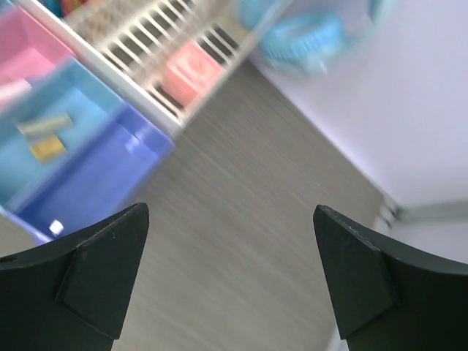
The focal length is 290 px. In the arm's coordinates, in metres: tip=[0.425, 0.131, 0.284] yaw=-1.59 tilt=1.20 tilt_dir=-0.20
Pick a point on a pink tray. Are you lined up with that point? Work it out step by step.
Pink tray: at (31, 51)
Going straight down, the gripper lands at: (146, 239)
Offset right in the picture ≈ -0.168 m
Offset up in the picture ≈ 0.229 m
Picture right, in the arm's axes = (cos(yaw), sin(yaw)) = (cos(-1.59), sin(-1.59)) = (-0.019, -1.000)
Picture up, in the arm's axes = (-sin(yaw), cos(yaw)) = (1.000, -0.019)
Move = offset right * picture right + offset up * picture up = -0.168 * (-0.019, -1.000) + 0.229 * (1.000, -0.019) = (0.232, 0.164) m
Target = tip + move = (0.425, 0.131) + (0.232, 0.164) = (0.657, 0.295) m
Distance to move = sqrt(0.232^2 + 0.164^2) = 0.284 m
Lined up (within 0.02 m)? 0.284 >= 0.02, so no
